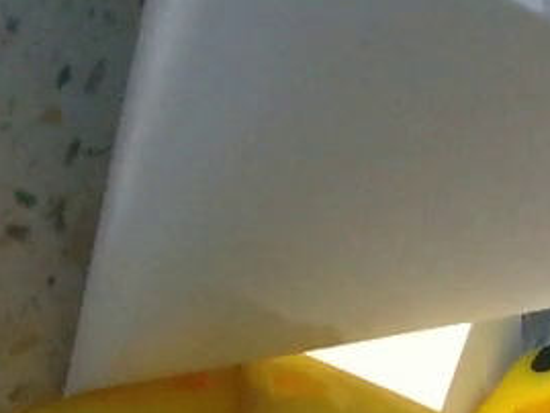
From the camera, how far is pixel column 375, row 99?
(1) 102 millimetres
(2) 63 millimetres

(2)

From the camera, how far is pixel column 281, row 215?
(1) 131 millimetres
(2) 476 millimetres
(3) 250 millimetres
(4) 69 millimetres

(4)

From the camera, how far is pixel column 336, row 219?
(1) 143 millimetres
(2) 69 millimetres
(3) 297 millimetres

(2)

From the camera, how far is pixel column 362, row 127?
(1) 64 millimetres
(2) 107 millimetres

(1)

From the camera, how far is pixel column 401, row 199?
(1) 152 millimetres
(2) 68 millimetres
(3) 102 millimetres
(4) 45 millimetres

(2)

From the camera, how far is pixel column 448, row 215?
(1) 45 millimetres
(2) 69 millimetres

(2)

